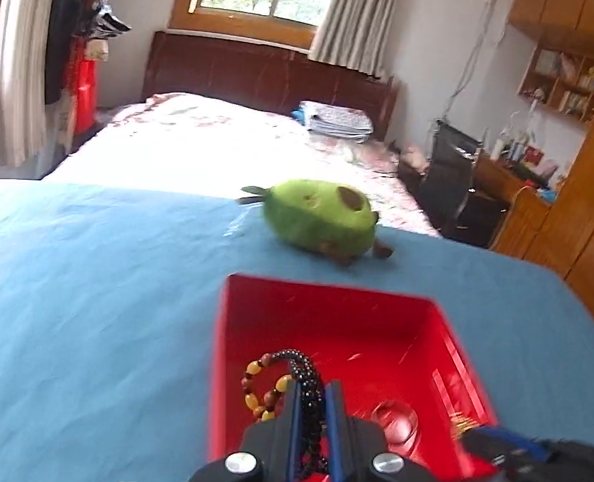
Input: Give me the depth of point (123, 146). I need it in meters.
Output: 1.64 metres
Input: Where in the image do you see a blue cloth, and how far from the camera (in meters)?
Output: (39, 329), 0.32 metres
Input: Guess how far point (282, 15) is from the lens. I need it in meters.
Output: 2.37 metres
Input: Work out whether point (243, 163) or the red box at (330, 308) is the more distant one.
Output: Point (243, 163)
